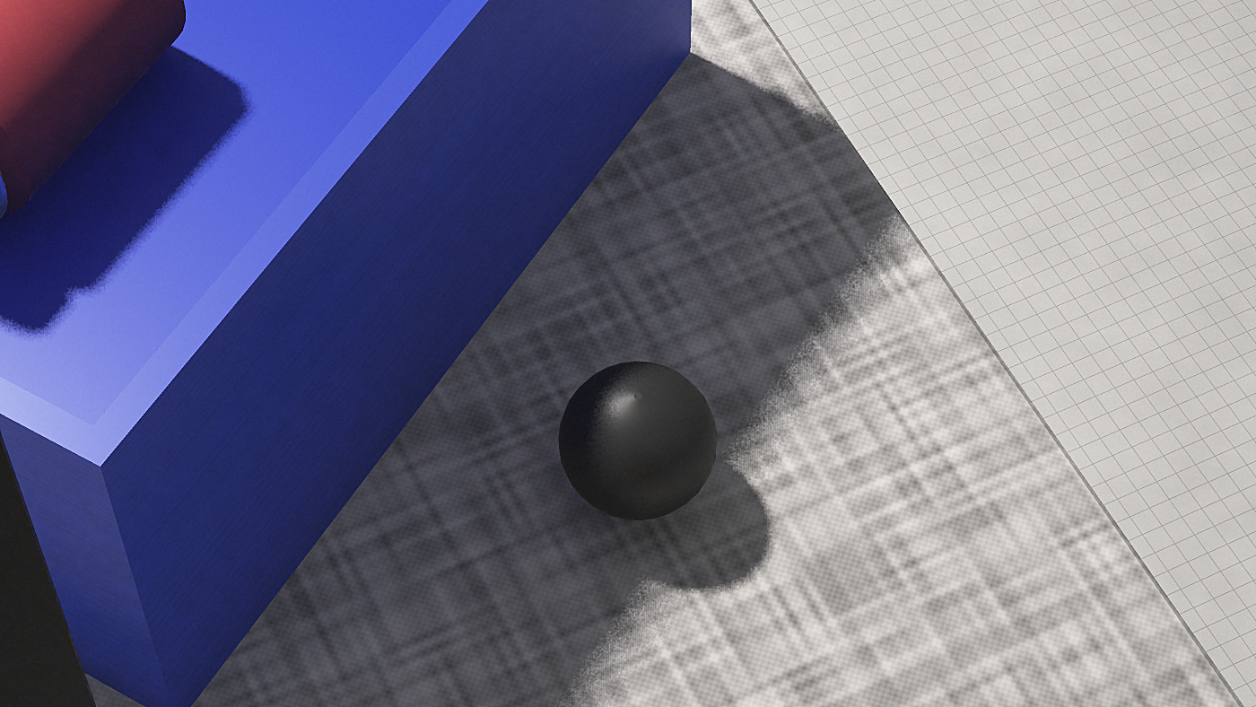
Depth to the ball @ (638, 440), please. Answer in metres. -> roughly 0.679 m
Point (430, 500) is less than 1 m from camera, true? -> yes
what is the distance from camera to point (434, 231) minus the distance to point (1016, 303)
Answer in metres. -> roughly -0.821 m
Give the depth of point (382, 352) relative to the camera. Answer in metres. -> roughly 0.691 m
